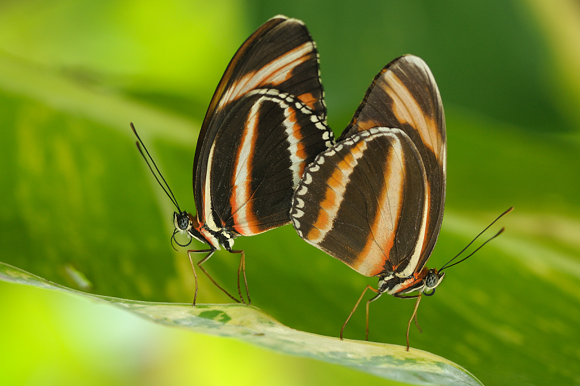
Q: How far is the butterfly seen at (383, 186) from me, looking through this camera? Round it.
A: 9 cm
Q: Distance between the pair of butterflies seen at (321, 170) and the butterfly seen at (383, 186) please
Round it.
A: 1 cm
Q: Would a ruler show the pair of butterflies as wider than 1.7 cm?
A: Yes
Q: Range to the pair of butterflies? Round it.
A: 9 cm
